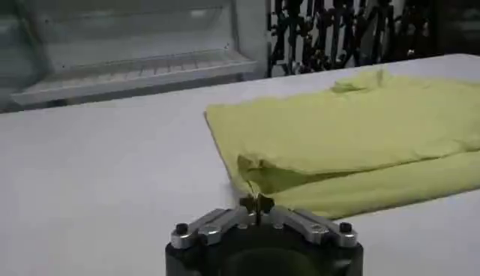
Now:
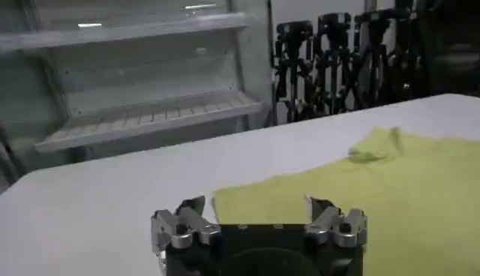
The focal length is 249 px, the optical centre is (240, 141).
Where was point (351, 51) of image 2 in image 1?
[356, 13]
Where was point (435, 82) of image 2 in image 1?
[442, 45]
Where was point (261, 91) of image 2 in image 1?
[257, 52]
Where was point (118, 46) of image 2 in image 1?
out of view
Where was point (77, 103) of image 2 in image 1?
[59, 56]
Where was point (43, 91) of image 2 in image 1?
[20, 39]
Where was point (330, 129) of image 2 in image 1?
[325, 82]
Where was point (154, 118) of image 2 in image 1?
[143, 74]
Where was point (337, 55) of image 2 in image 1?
[341, 15]
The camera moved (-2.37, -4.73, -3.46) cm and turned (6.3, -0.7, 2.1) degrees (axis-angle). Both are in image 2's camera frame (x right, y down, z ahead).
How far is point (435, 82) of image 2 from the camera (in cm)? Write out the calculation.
Match in image 1: (442, 45)
Lens distortion: small
Corrected for the turn = (442, 45) rotated by (-6.3, 0.7, -2.1) degrees = (436, 67)
Disparity in y = 67 - 82 = -15 px
Pixels from centre = 67 - 141 = -74 px
Depth = (focal length × move down - pixels from centre × move ahead) / disparity = (249 × (-4.73) - (-74) × (-3.46)) / (-15) = (-1177.77 - 256.04) / (-15) = -1433.81 / (-15) = 95.6 cm
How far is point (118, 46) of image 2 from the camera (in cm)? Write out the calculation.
Match in image 1: out of view, so can't triangulate
Depth ≈ 119.8 cm
